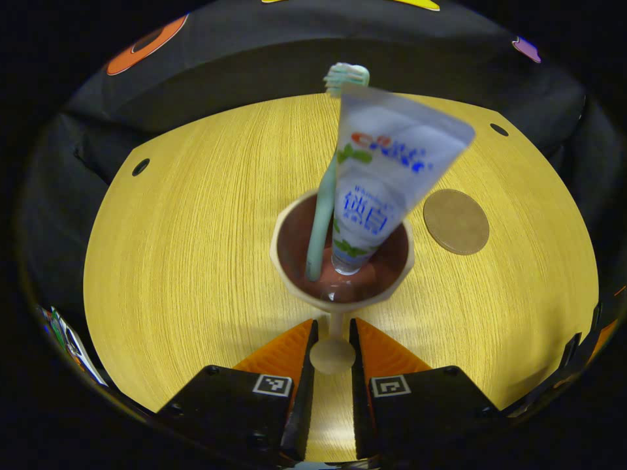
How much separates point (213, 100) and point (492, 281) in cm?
64.5

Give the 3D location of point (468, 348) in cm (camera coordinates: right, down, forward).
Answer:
(17.5, 15.2, 15.6)

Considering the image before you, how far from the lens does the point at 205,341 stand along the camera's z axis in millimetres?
198

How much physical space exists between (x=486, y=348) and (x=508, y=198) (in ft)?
0.869

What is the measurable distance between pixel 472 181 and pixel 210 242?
0.390 m

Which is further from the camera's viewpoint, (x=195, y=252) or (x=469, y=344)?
(x=195, y=252)

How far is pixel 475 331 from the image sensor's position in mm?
163

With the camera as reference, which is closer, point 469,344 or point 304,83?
point 469,344

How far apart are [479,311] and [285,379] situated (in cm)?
23.4

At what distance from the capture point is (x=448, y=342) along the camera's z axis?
0.165 meters

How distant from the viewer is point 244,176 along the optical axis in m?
0.288

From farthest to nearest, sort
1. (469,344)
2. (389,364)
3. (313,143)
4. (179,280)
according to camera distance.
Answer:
(313,143)
(179,280)
(469,344)
(389,364)

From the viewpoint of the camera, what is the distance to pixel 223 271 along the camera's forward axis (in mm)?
231

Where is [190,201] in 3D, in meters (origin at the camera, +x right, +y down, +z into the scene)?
(-0.194, -0.060, 0.283)

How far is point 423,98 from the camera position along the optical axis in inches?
13.53

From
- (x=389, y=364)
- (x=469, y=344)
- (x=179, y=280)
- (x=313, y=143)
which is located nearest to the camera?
(x=389, y=364)

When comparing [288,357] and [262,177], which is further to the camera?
[262,177]

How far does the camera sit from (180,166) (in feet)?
1.047

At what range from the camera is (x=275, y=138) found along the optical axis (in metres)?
0.315

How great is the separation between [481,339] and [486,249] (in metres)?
0.133

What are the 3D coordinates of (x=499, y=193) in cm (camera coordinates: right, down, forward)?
(29.1, -7.9, 22.8)

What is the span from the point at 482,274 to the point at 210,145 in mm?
494

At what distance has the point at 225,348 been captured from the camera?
0.193 metres
